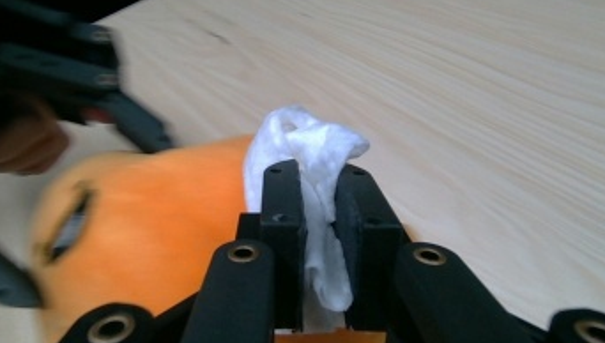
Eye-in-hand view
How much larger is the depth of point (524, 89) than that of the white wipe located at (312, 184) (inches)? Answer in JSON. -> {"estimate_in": 6.7}
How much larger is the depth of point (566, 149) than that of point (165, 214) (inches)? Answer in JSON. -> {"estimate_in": 5.1}
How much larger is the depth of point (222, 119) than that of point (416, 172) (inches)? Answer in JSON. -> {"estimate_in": 2.4}
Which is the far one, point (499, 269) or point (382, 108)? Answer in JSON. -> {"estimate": "point (382, 108)"}
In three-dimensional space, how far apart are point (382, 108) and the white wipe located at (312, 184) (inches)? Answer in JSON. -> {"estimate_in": 7.5}
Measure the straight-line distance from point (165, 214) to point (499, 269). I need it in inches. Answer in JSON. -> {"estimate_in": 6.3}
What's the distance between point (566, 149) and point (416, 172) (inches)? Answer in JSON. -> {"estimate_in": 3.4}
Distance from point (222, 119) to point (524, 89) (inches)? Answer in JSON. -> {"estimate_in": 8.4}
